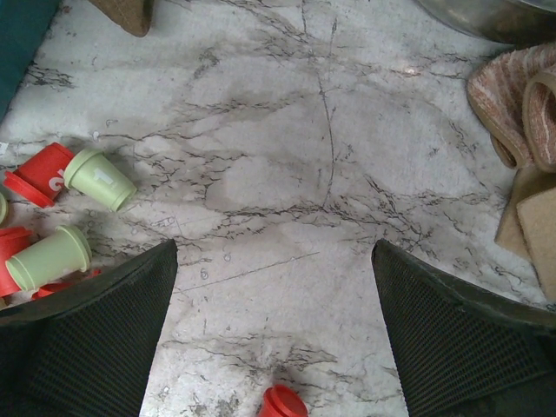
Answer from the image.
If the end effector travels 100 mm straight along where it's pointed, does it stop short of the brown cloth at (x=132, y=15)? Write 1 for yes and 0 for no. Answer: 1
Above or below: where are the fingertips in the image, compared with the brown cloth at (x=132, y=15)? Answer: below
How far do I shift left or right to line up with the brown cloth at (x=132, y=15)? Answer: left: 10.4 cm
